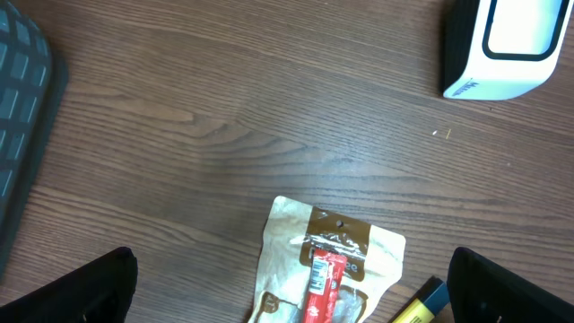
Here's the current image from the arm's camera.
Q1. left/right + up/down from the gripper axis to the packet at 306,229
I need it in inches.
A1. 0.7 to the right, 5.2 down

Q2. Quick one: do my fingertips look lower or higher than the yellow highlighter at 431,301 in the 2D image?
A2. higher

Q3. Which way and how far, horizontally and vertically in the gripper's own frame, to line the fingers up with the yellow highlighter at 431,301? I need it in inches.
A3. 6.1 to the right, 7.9 down

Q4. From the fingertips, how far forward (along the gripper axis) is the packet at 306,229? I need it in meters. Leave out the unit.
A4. 0.181

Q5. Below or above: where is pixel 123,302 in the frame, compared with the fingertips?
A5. below

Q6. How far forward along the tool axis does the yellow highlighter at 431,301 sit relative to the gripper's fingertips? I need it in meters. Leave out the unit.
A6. 0.146

